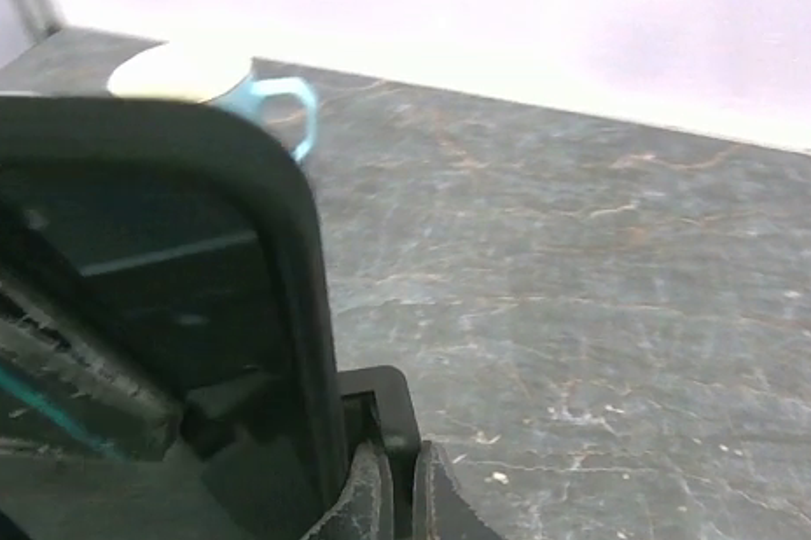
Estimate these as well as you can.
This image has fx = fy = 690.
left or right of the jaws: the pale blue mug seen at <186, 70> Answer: left
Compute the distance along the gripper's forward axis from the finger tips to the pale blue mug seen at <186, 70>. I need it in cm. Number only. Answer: 34.0
